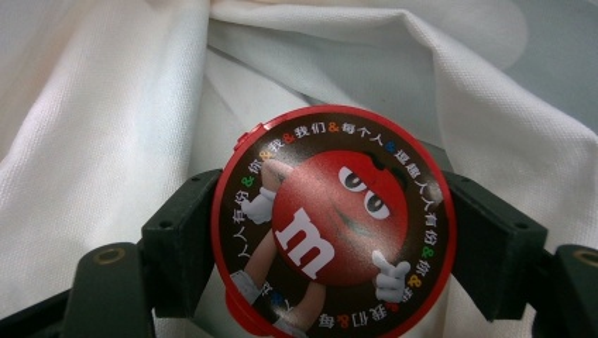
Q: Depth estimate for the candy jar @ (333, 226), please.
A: Approximately 76 mm
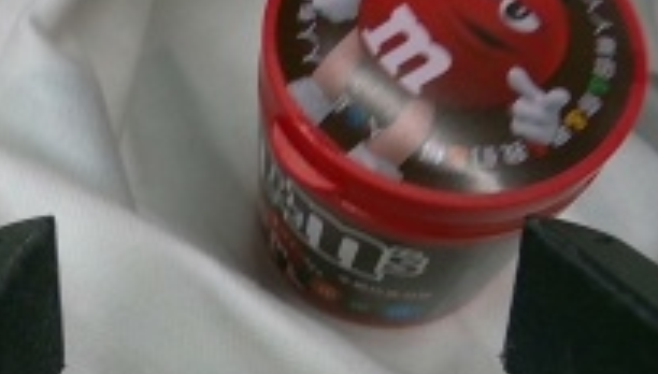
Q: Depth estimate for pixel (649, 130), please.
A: Approximately 197 mm
